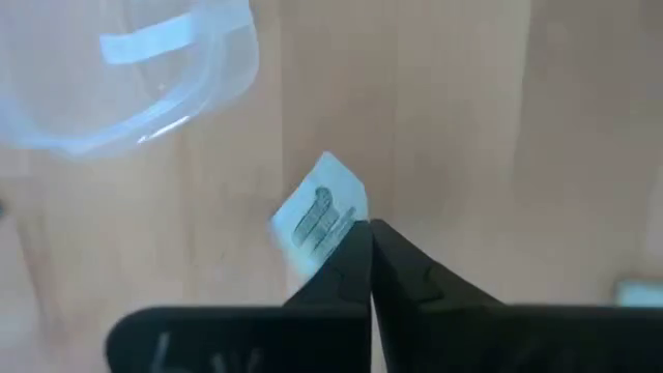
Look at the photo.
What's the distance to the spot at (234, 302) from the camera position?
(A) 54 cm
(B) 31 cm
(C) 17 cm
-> C
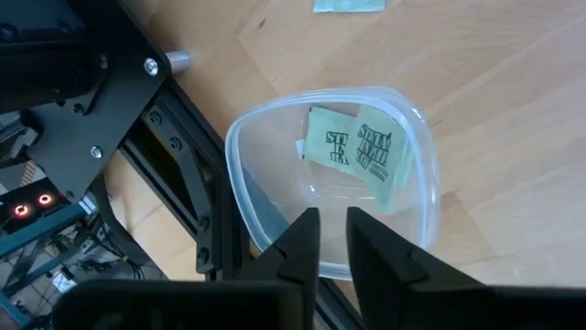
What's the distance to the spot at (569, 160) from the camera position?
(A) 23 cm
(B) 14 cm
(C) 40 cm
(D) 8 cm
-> B
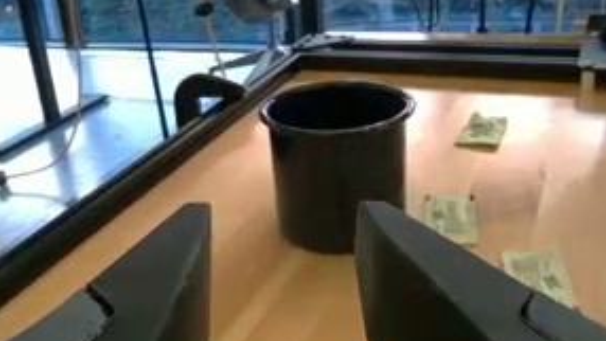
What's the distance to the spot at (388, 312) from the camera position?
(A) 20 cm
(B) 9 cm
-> B
